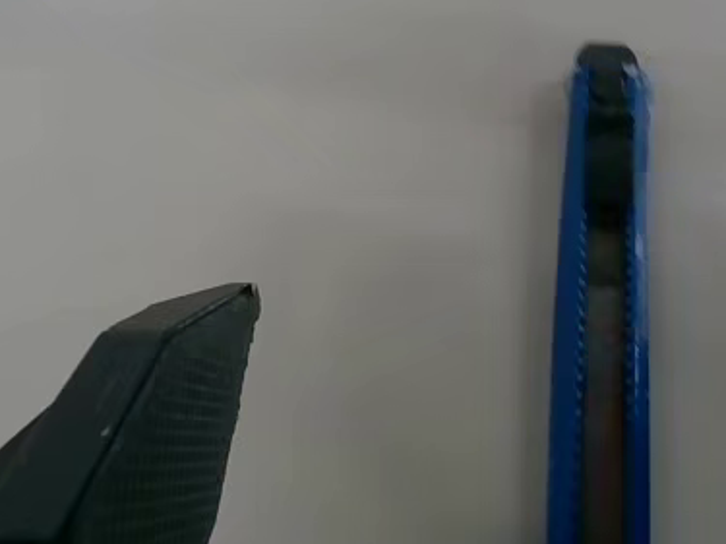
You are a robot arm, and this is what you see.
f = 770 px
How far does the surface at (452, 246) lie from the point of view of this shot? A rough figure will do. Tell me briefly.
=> The surface at (452, 246) sits 5 in from the camera.
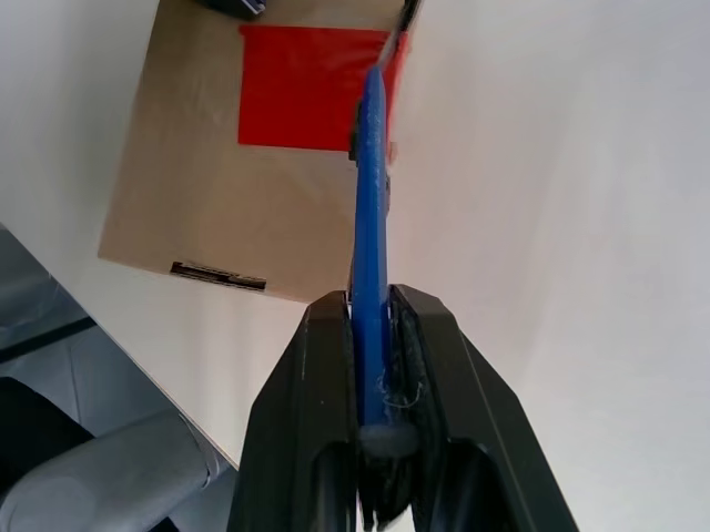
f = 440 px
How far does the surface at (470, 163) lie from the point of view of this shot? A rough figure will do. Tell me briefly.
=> The surface at (470, 163) sits 8 in from the camera.
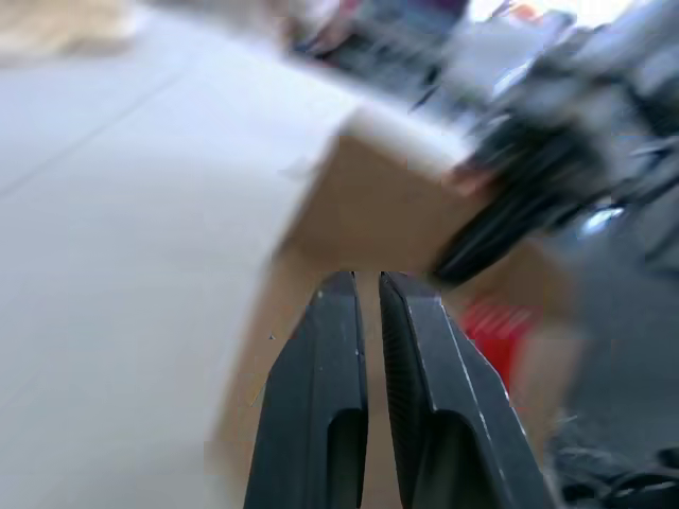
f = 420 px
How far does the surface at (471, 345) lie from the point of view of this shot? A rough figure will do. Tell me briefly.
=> The surface at (471, 345) sits 3 in from the camera.
